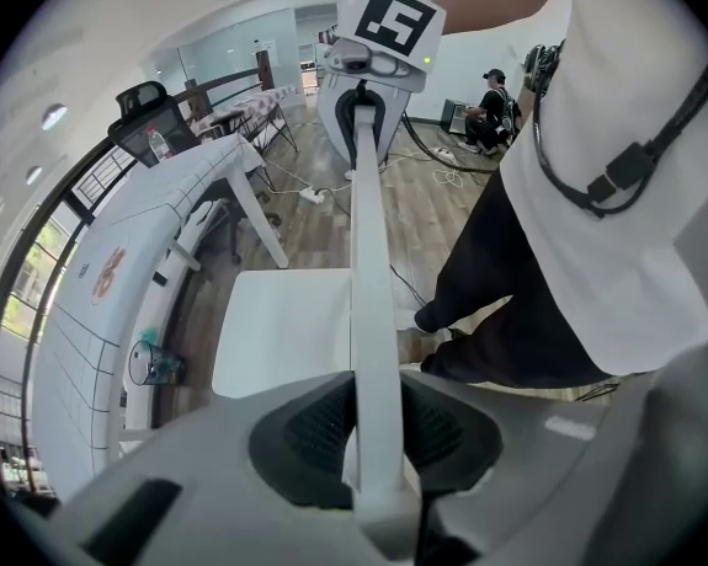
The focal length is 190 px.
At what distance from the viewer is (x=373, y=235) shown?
0.12 meters

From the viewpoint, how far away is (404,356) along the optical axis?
0.84 metres

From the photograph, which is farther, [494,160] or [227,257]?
[494,160]

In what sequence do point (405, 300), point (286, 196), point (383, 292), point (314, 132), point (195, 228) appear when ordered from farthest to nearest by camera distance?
point (314, 132)
point (286, 196)
point (195, 228)
point (405, 300)
point (383, 292)

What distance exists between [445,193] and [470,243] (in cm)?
139.3

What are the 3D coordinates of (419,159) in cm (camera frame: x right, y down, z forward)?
(69.8, -135.4, 173.7)

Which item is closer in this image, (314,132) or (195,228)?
(195,228)

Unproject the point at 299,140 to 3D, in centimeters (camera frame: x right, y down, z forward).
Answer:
(-72.7, -186.6, 205.5)

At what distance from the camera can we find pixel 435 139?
2.04 metres

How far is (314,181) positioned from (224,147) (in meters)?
1.21

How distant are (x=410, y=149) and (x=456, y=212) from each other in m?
1.17

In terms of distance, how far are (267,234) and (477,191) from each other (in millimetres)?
1821

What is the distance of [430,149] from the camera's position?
1861 millimetres

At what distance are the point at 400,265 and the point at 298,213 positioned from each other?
863 millimetres

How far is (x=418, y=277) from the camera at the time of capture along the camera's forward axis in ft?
3.42

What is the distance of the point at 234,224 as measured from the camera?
114.1cm

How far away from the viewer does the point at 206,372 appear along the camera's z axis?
82.3 cm

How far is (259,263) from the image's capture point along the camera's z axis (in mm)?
1139

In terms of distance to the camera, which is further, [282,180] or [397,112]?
[282,180]

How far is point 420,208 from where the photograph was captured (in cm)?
133.1

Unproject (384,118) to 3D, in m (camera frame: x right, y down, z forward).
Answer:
(0.032, -0.184, 0.166)

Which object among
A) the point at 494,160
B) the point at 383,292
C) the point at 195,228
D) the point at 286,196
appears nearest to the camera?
the point at 383,292

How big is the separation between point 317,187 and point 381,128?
4.954 ft
